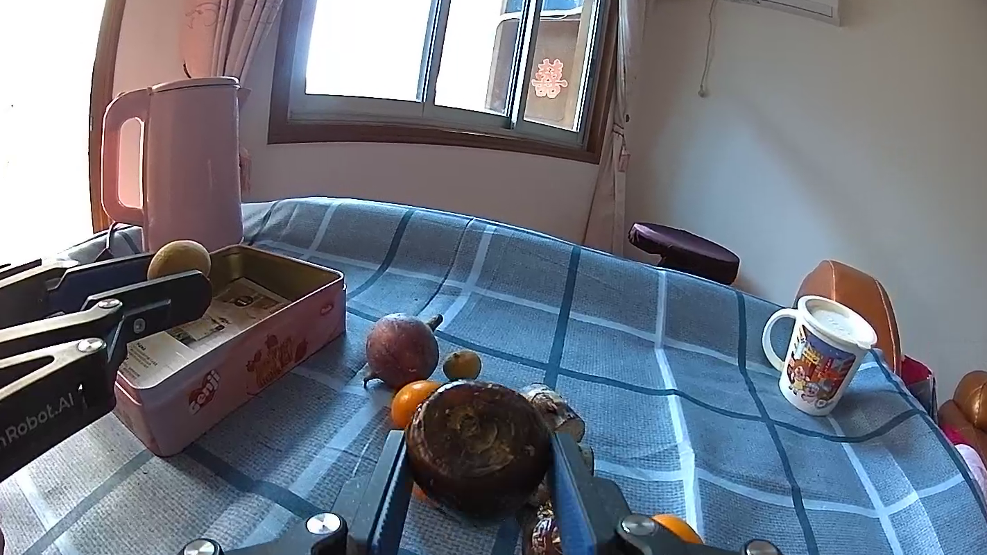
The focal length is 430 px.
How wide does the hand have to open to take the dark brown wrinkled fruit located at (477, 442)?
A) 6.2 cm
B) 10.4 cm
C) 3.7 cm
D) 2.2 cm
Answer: C
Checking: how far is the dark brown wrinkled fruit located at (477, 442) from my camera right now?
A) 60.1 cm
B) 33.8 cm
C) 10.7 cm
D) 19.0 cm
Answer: C
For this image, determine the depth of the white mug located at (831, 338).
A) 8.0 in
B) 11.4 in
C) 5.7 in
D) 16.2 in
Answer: B
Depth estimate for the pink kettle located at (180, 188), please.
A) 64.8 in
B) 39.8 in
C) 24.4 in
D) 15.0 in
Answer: D
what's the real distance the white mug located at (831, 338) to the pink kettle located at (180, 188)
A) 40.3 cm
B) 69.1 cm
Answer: B
